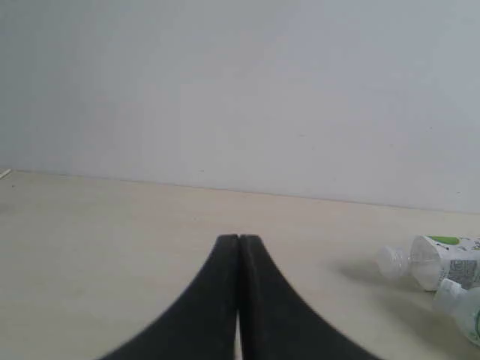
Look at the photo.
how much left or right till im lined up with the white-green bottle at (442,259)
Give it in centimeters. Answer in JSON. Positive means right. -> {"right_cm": 25.5}
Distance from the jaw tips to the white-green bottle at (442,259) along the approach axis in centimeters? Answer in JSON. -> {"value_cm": 29.6}
